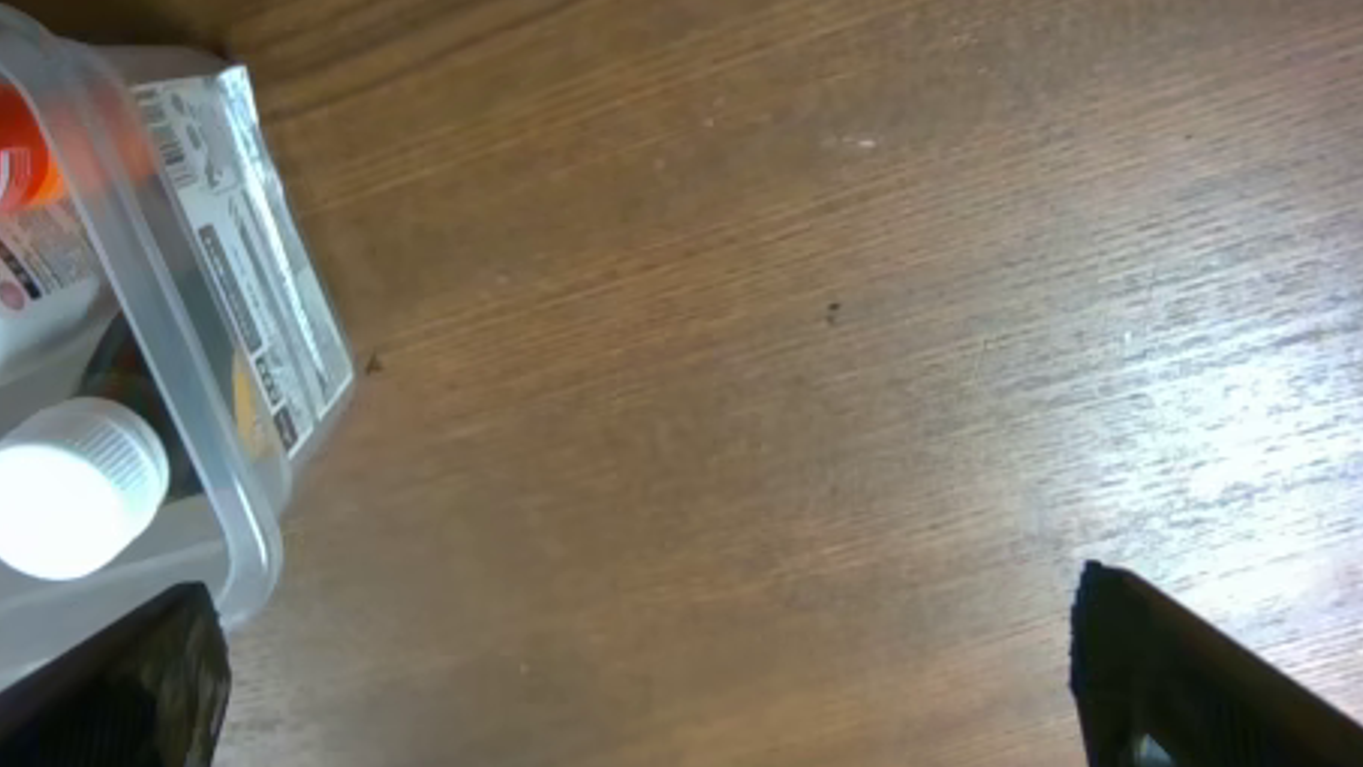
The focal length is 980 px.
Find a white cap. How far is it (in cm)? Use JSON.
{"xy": [70, 479], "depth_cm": 17.7}
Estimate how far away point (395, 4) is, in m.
0.261
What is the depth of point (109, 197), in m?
0.181
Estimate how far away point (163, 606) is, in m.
0.086
